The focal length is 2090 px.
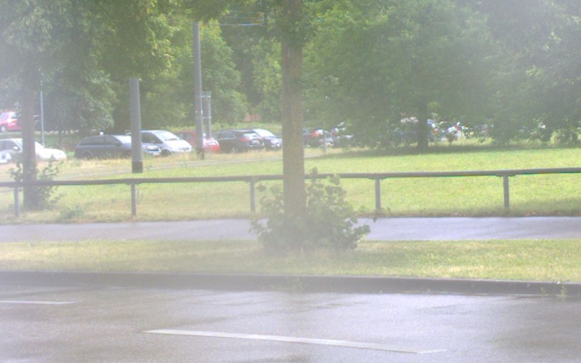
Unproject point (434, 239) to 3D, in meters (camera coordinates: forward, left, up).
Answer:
(26.14, -1.80, -0.72)

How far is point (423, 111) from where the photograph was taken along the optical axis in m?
69.9

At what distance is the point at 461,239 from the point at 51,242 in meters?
6.39

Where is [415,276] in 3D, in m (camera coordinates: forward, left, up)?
(20.84, -1.24, -0.94)

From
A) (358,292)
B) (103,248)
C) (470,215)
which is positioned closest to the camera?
(358,292)

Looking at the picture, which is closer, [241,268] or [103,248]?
[241,268]

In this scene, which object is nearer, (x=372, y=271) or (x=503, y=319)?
(x=503, y=319)

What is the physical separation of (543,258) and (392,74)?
153 ft

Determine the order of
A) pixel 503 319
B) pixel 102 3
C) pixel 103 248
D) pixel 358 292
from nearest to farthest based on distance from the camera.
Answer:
pixel 503 319, pixel 358 292, pixel 103 248, pixel 102 3

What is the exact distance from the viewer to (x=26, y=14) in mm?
36123

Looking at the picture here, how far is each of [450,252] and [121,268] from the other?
382cm

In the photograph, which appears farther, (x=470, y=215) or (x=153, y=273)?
(x=470, y=215)

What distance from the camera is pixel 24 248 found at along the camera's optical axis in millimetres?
28593

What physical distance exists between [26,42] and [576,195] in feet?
34.5

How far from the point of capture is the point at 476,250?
24.3 meters

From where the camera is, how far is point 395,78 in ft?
226

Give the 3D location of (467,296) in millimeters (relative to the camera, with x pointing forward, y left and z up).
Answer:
(20118, -1704, -1107)

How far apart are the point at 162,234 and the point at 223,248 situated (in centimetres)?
358

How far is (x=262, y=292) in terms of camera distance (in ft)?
71.2

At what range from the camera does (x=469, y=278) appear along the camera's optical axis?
2030 centimetres

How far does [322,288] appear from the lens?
21.3m

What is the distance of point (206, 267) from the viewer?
22731mm

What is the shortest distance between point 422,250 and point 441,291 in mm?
4498
